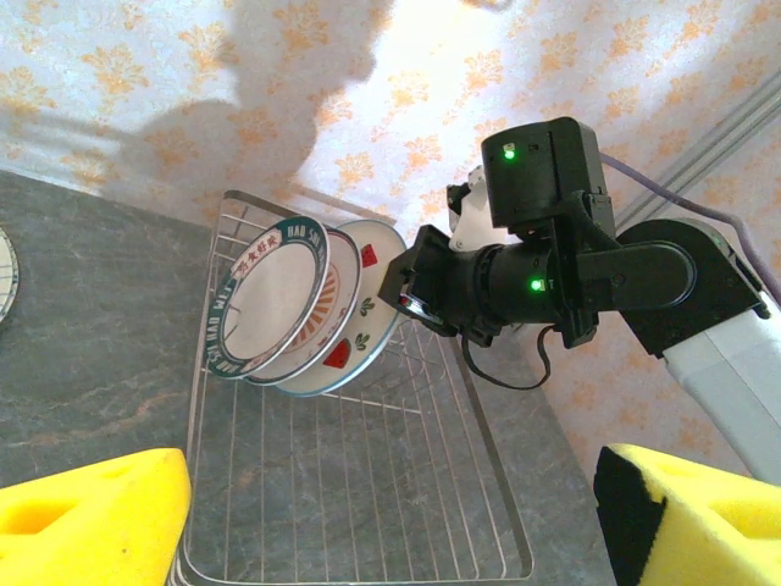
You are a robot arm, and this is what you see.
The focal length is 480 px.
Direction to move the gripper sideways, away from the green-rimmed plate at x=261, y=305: right.
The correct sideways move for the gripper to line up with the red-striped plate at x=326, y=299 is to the left.
